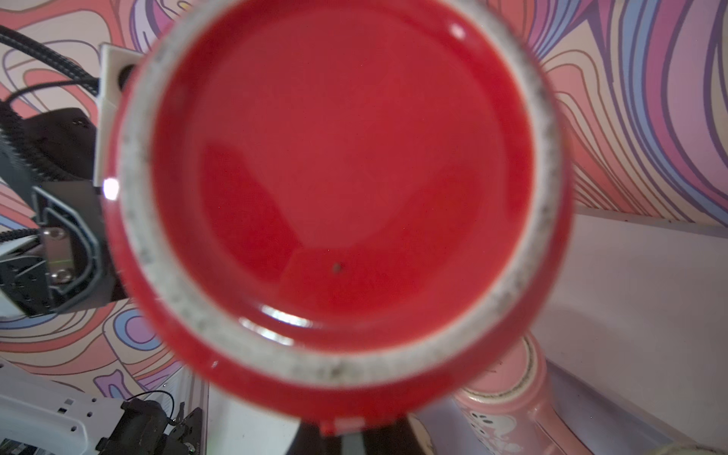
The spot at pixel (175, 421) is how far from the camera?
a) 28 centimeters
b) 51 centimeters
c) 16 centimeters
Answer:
b)
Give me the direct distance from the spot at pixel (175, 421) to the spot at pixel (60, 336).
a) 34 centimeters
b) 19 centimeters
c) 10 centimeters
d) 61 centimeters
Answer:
a)
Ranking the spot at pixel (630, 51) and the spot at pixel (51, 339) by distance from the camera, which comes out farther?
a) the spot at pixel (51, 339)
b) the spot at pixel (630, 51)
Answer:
a)
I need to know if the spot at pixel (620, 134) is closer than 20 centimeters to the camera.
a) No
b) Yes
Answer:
a)
